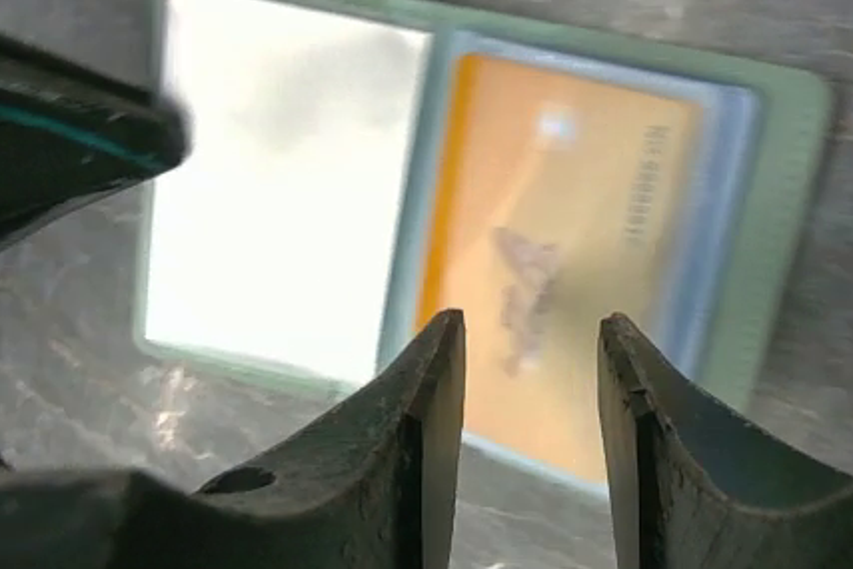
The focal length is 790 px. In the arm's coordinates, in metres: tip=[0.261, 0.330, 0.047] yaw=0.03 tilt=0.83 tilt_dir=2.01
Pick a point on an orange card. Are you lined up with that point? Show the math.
Orange card: pixel (574, 184)
Going straight down, the gripper lands at: (566, 308)
Error right in the picture ≈ 0.002 m
Error up in the picture ≈ 0.026 m
Picture right, in the arm's axes = (cos(yaw), sin(yaw)) = (cos(0.03), sin(0.03)) = (1.000, 0.030)
Picture up, in the arm's axes = (-sin(yaw), cos(yaw)) = (-0.030, 1.000)
Move = error right * picture right + error up * picture up = 0.002 * (1.000, 0.030) + 0.026 * (-0.030, 1.000) = (0.001, 0.026) m
Target = tip + move = (0.261, 0.330) + (0.001, 0.026) = (0.262, 0.356) m
Distance to move = sqrt(0.001^2 + 0.026^2) = 0.026 m
Lined up (within 0.02 m)? 0.026 >= 0.02, so no
